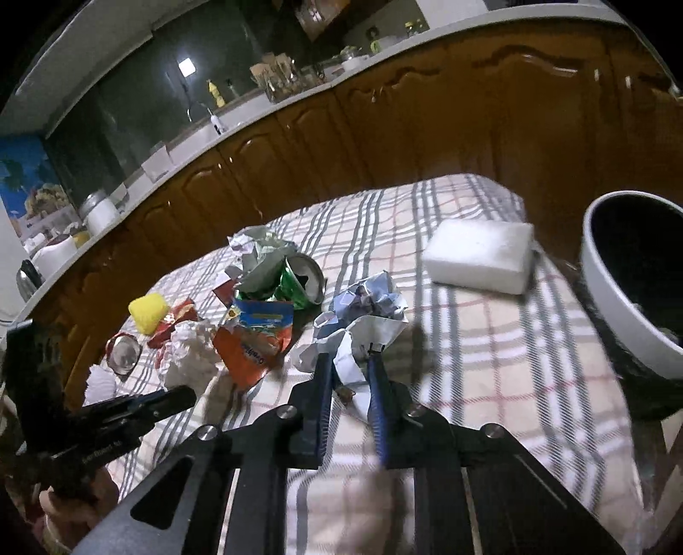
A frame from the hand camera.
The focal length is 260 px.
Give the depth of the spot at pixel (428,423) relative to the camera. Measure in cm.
7.3
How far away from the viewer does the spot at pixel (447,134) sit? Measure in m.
0.698
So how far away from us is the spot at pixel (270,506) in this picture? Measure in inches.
1.6
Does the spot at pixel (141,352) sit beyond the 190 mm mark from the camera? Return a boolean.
true
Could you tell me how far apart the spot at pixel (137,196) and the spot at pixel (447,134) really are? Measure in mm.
2024
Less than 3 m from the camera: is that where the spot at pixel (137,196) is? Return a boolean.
true
